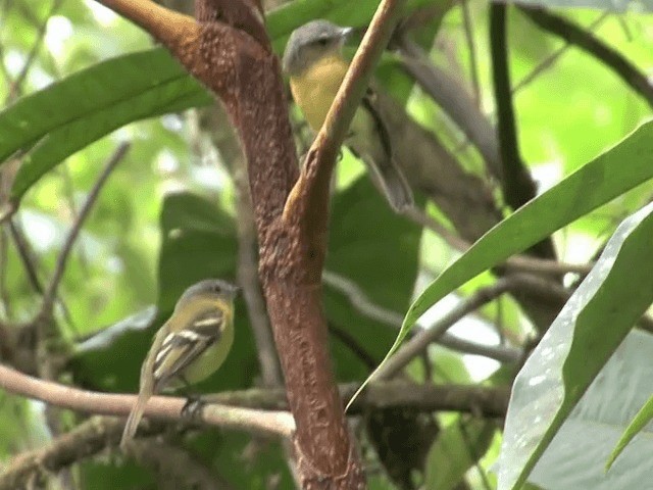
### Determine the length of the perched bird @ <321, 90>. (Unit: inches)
4.7 inches

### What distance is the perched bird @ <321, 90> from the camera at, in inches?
37.5 inches

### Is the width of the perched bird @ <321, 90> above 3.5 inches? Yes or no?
no

